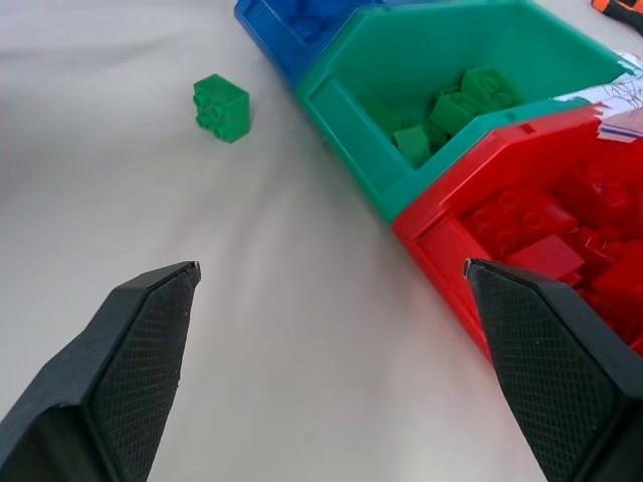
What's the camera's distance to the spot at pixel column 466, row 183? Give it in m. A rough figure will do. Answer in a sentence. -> Seen from the camera, the spot at pixel column 466, row 183 lies at a depth of 0.18 meters.
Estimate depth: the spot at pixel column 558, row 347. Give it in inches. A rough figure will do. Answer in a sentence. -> The spot at pixel column 558, row 347 lies at roughly 3 inches from the camera.
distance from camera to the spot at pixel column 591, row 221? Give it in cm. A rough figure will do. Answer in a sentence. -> The camera sees the spot at pixel column 591, row 221 at a depth of 22 centimeters.
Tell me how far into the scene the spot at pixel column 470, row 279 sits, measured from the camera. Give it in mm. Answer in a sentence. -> The estimated depth of the spot at pixel column 470, row 279 from the camera is 104 millimeters.
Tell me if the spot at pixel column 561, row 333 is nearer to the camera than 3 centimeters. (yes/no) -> no
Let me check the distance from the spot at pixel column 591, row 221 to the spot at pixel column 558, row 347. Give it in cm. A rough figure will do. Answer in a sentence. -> The segment joining the spot at pixel column 591, row 221 and the spot at pixel column 558, row 347 has a length of 20 centimeters.
